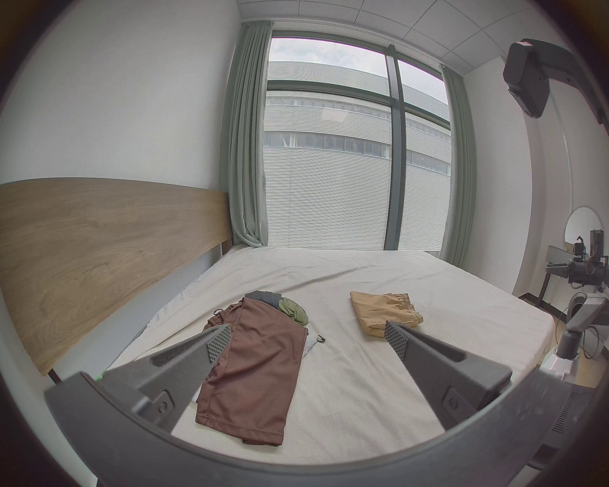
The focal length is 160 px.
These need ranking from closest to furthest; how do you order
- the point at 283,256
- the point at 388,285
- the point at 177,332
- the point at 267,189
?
the point at 177,332 → the point at 388,285 → the point at 283,256 → the point at 267,189

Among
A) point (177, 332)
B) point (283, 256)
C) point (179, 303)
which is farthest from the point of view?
point (283, 256)

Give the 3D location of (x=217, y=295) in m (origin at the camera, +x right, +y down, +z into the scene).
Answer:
(-0.373, 0.223, 0.640)

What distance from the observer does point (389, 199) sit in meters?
1.601

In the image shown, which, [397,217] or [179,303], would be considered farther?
[397,217]

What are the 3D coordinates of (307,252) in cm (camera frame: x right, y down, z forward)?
(2.9, 7.2, 136.6)

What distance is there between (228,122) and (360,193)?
1372mm

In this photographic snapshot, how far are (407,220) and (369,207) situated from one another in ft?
1.501

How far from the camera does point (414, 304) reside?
24.91 inches

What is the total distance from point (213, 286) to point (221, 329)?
0.753m

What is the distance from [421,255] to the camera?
143.1cm

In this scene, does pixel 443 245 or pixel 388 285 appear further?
pixel 443 245

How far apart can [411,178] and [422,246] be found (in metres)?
0.783

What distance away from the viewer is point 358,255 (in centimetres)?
134.9

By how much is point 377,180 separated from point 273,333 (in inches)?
65.60

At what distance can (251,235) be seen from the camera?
139.9 cm

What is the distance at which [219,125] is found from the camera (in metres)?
1.072

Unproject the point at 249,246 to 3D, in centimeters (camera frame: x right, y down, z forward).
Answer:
(-47.1, 2.3, 138.6)

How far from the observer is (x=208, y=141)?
0.950 meters

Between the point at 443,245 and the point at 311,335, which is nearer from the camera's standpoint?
the point at 311,335

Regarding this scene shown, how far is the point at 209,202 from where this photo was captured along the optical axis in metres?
0.984

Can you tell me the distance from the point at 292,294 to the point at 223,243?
2.868 feet

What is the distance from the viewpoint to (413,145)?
1.403 m
